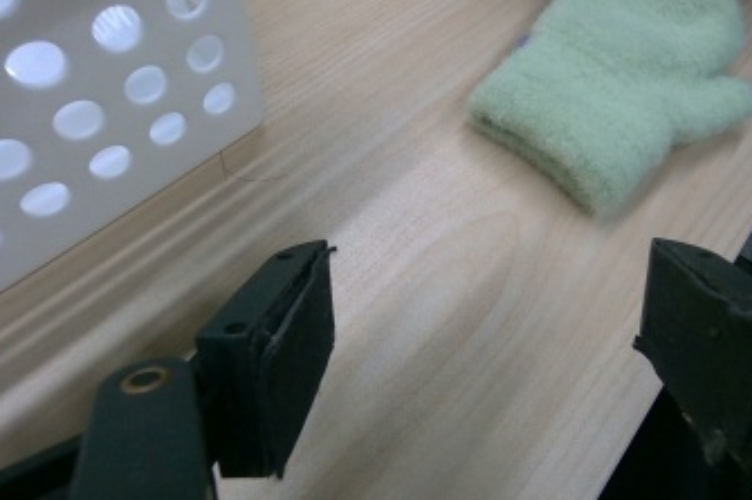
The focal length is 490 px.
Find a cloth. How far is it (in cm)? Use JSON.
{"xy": [611, 88], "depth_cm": 15.4}
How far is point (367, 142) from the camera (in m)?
0.155
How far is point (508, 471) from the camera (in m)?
0.117
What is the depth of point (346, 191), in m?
0.145
